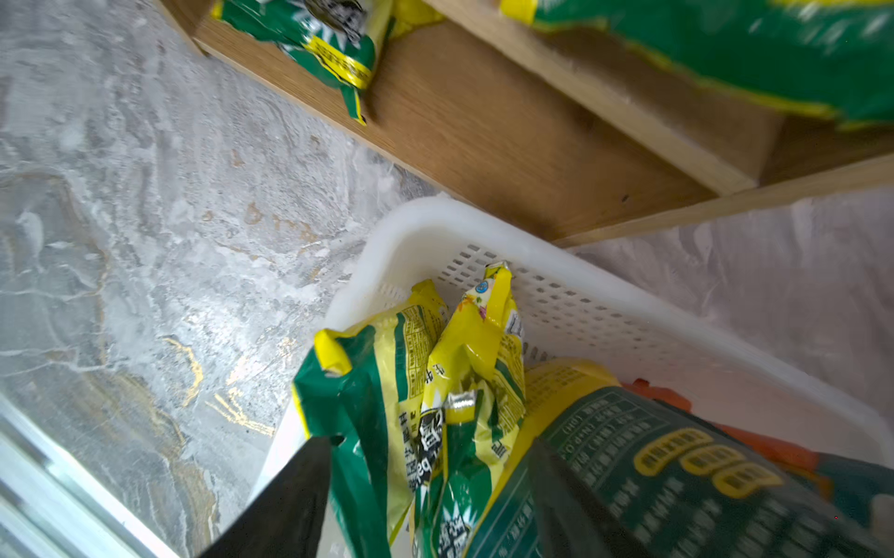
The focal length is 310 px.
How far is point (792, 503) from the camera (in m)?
0.104
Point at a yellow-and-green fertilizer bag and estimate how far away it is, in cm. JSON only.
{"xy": [473, 396], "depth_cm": 15.5}
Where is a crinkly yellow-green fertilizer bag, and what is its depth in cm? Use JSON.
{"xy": [361, 375], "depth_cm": 15.0}
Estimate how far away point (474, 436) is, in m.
0.158
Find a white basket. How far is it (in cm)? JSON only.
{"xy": [588, 315], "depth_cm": 20.5}
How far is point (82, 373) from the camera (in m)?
0.233
